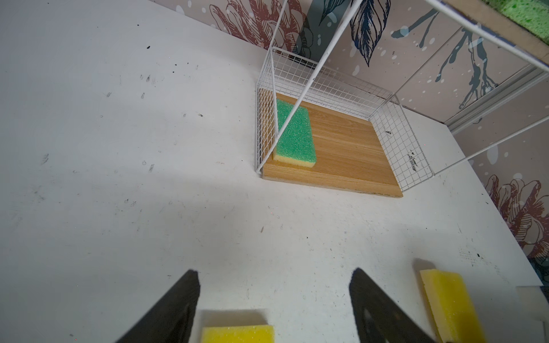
Prompt: When the wrist drifts right in the image from above the yellow sponge at column 456, row 319, is it going toward or away from the green sponge at column 294, row 151?
Response: away from

Prompt: Does nudging the green sponge at column 294, row 151 on its left side, as the camera sees it, move it farther or closer, relative to the yellow sponge at column 456, row 319?
Response: closer

